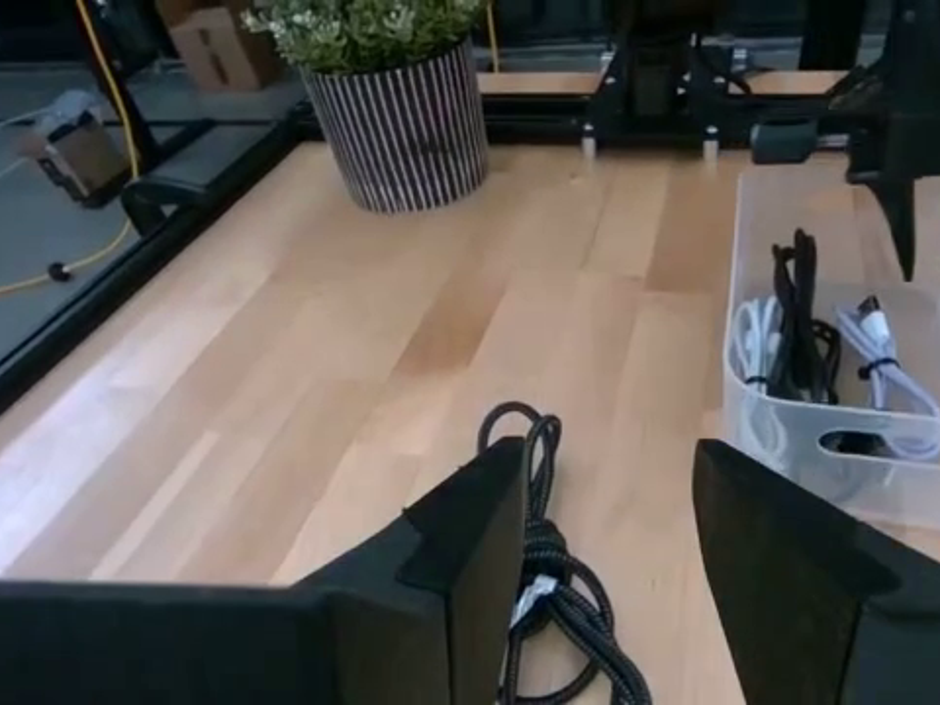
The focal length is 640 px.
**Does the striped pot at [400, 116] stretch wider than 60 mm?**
yes

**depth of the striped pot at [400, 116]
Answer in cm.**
The camera sees the striped pot at [400, 116] at a depth of 47.9 cm.

